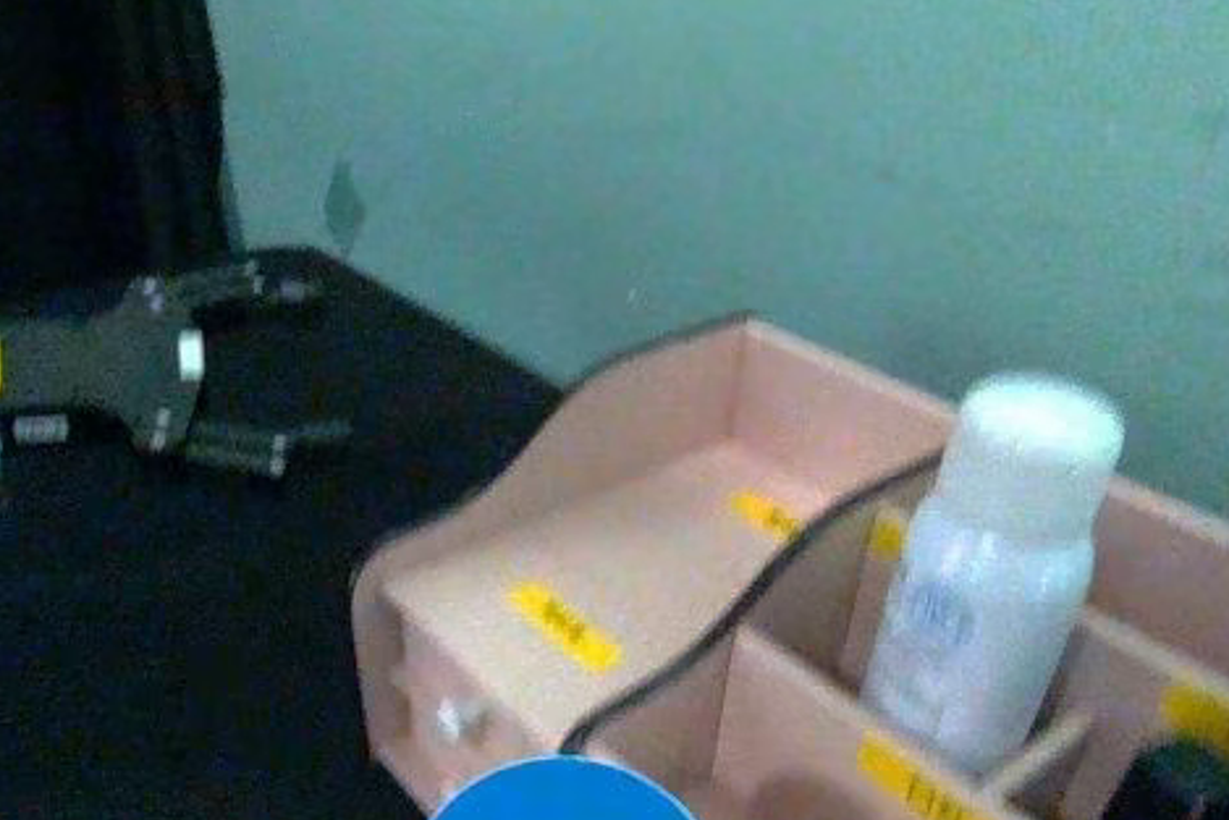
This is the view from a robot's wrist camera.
the white bottle at (x=997, y=567) longest dimension:
9.7 cm
the round white cap at (x=1036, y=441) width:
3.4 cm
the white bottle at (x=997, y=567) - width:
4.2 cm
the round white cap at (x=1036, y=441) observed depth:
22.4 cm
